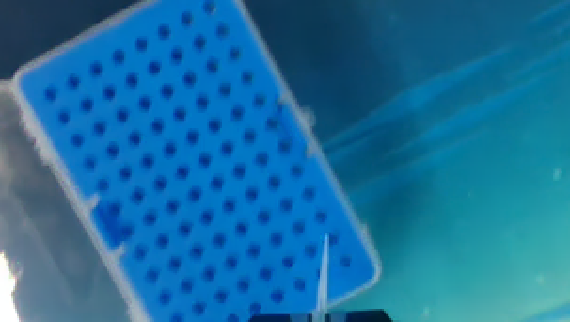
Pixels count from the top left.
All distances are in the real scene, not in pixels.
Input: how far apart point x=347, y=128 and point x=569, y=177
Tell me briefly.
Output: My estimate is 8.8 centimetres.
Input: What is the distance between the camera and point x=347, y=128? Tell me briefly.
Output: Maybe 32.8 centimetres.
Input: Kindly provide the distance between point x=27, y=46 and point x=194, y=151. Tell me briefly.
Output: Close to 8.6 centimetres.
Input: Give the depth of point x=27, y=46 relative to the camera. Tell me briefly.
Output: 33.2 centimetres.
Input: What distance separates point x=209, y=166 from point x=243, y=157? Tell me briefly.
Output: 1.2 centimetres
